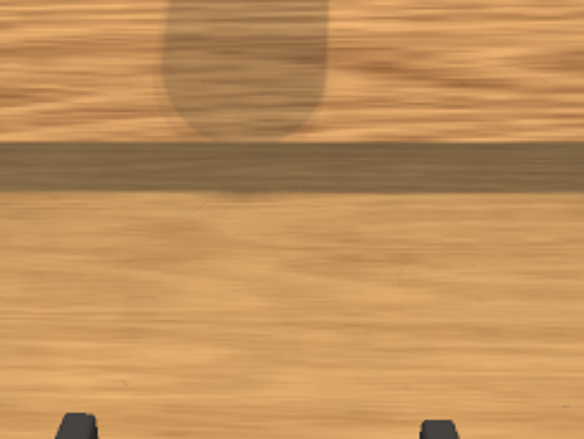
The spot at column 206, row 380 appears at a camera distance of 317 mm.
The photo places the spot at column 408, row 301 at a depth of 363 mm.
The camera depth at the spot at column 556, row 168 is 482 mm.
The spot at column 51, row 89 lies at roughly 393 mm from the camera.
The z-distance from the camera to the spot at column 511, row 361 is 328 mm.
